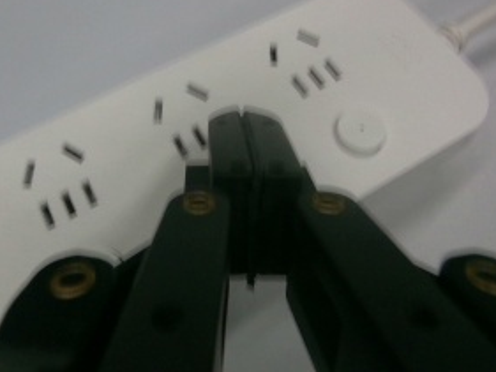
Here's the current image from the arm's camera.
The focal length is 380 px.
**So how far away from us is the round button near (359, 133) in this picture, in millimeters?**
115 mm.

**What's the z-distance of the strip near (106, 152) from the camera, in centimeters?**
About 11 cm from the camera.

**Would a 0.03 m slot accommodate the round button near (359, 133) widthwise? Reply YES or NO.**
YES

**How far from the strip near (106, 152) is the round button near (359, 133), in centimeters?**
roughly 8 cm

